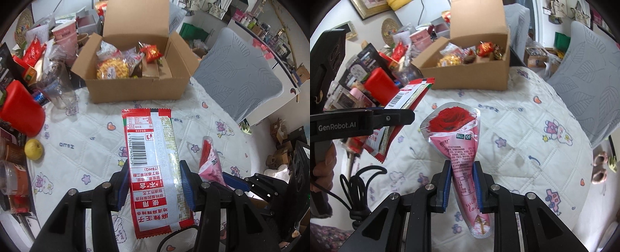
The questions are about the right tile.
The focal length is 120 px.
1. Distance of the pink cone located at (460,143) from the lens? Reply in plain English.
From the lens, the pink cone located at (460,143) is about 12.1 cm away.
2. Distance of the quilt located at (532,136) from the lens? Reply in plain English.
From the lens, the quilt located at (532,136) is about 20.1 cm away.
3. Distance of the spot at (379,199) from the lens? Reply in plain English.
From the lens, the spot at (379,199) is about 22.5 cm away.
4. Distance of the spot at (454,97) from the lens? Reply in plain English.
From the lens, the spot at (454,97) is about 31.0 cm away.
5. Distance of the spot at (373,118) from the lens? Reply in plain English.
From the lens, the spot at (373,118) is about 7.0 cm away.
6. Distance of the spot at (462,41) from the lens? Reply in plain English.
From the lens, the spot at (462,41) is about 37.5 cm away.
